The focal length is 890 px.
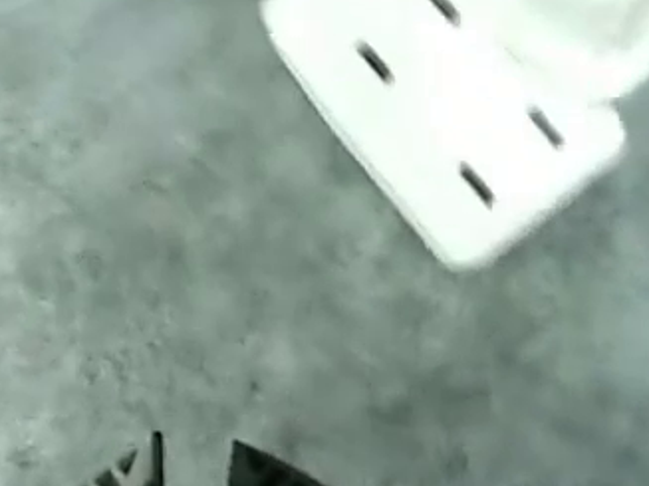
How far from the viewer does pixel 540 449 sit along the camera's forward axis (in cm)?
14.2

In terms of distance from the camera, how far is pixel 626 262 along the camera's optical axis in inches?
5.70

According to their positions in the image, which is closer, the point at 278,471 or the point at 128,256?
the point at 278,471

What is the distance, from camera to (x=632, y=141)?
0.481 ft

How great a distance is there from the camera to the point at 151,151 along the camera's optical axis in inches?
5.92

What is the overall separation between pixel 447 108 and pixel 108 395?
2.80 inches

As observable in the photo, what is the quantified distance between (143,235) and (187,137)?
18 millimetres

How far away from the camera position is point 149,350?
0.482ft

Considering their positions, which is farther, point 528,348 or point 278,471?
point 528,348

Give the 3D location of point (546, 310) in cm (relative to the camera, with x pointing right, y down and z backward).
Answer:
(3.5, 1.1, -14.5)

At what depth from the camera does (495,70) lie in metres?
0.13

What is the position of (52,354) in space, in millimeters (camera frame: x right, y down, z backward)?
(-46, 19, -148)

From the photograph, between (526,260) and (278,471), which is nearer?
(278,471)

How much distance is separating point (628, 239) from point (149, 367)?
7.9cm

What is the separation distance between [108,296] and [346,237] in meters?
0.04

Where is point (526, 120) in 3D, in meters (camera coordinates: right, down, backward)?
(0.028, -0.017, -0.129)

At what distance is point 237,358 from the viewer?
14.6 cm

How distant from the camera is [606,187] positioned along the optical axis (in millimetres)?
146

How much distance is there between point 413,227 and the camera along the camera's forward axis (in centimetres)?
14.6

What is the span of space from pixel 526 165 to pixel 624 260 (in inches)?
1.13
